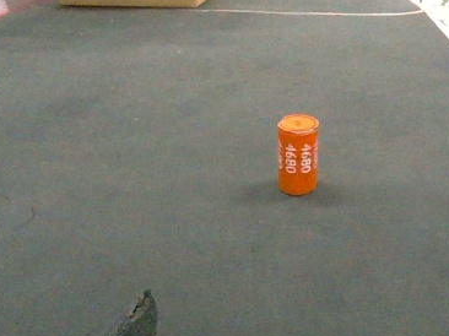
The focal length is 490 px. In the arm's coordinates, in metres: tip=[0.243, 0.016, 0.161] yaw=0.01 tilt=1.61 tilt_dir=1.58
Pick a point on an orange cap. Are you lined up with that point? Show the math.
Orange cap: at (298, 153)
Spot straight below the gripper: below the picture
Offset right in the picture ≈ -0.009 m
Offset up in the picture ≈ 0.408 m
Picture right, in the arm's axes = (cos(yaw), sin(yaw)) = (cos(0.01), sin(0.01)) = (1.000, 0.010)
Picture up, in the arm's axes = (-sin(yaw), cos(yaw)) = (-0.010, 1.000)
Move = offset right × picture right + offset up × picture up = -0.009 × (1.000, 0.010) + 0.408 × (-0.010, 1.000) = (-0.013, 0.408) m
Goal = tip + move = (0.243, 0.016) + (-0.013, 0.408) = (0.230, 0.424) m
Distance to move = √((-0.013)² + 0.408²) = 0.408 m
Lined up (within 0.02 m)? 0.408 ≥ 0.02, so no
